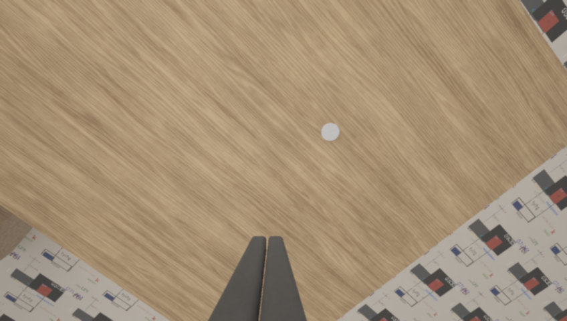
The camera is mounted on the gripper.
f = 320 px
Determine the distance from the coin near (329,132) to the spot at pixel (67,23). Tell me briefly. Estimated: 32.7 cm.
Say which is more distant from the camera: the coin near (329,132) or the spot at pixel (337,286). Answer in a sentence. The spot at pixel (337,286) lies farther out.
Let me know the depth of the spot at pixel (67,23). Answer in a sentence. The depth is 35.9 cm.
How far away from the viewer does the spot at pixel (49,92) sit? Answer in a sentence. Its depth is about 38.3 cm.
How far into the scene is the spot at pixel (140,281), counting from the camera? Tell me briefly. Roughly 47.4 cm from the viewpoint.
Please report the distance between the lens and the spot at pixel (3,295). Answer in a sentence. I'd say 162.8 cm.
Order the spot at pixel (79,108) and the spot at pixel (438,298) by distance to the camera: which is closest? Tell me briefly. Looks like the spot at pixel (79,108).
